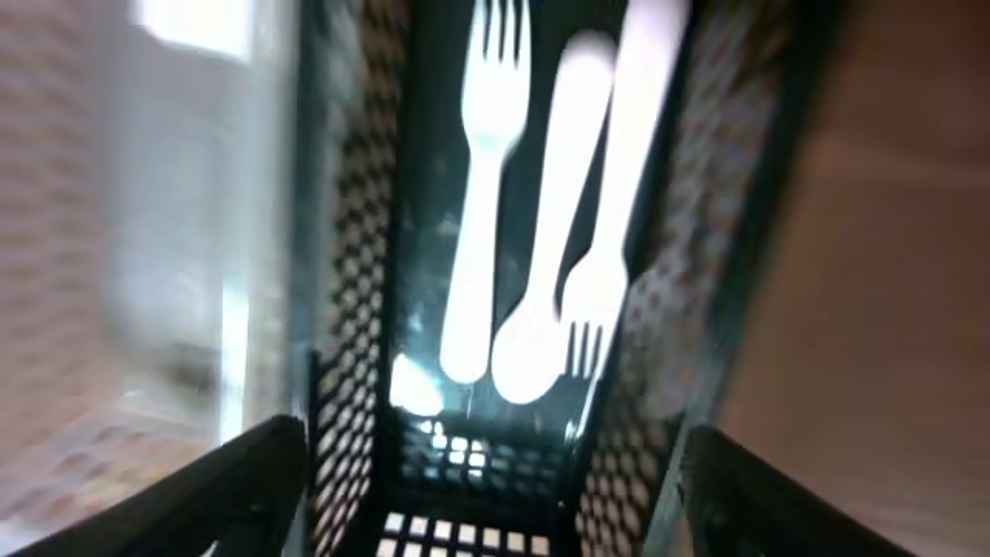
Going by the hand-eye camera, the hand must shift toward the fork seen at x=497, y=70 up.
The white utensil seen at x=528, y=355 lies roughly 13 centimetres from the fingertips.
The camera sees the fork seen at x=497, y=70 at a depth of 19 centimetres.
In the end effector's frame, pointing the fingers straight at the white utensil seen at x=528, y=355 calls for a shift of 2 centimetres right and 6 centimetres down.
